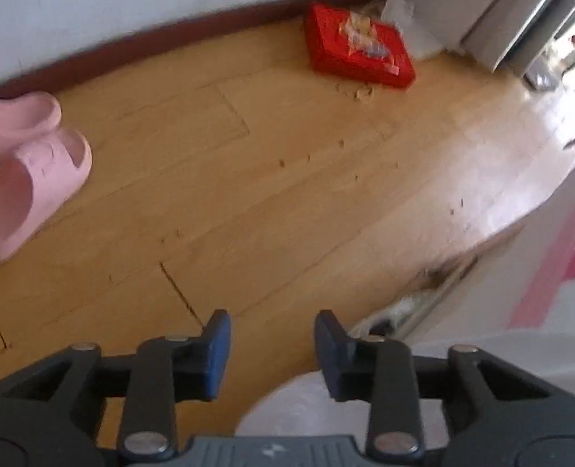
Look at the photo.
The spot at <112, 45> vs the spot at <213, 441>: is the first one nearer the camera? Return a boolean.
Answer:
False
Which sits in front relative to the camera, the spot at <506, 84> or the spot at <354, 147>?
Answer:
Of the spot at <506, 84> and the spot at <354, 147>, the one in front from the camera's view is the spot at <354, 147>.
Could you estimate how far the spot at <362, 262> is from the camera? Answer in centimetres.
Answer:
Along the camera's viewing axis, the spot at <362, 262> is 73.9 cm out.
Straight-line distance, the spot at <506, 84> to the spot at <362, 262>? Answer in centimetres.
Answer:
Measured point to point, the spot at <506, 84> and the spot at <362, 262> are 93.8 cm apart.
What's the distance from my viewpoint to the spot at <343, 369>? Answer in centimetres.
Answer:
The spot at <343, 369> is at a depth of 9.9 cm.
